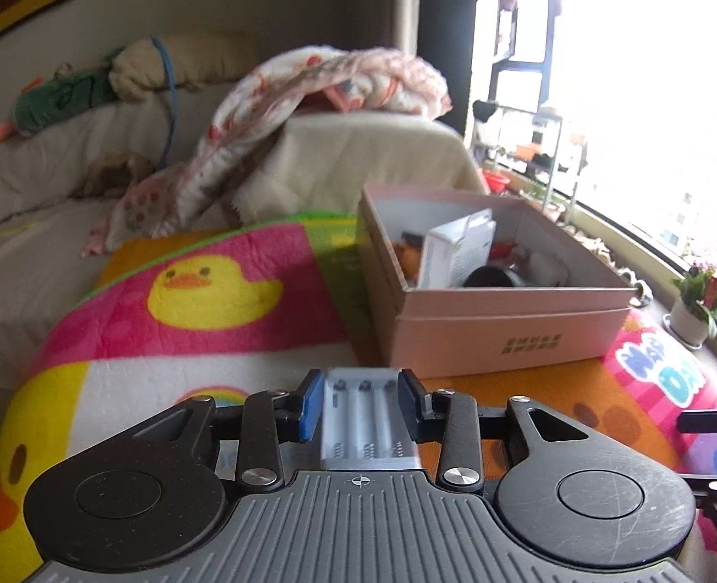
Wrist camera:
What's the distance to pixel (262, 240) from the camera position (centimeters)? Return JSON. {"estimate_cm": 36.1}
What's the distance to the colourful play mat at (230, 285) from the camera position (centimeters)? Return JSON. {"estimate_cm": 28.6}
What's the distance to pixel (293, 299) from the camera position (centimeters)? Return JSON. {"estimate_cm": 27.8}
What's the distance to pixel (184, 181) from the camera position (centimeters)? Return JSON. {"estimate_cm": 39.8}
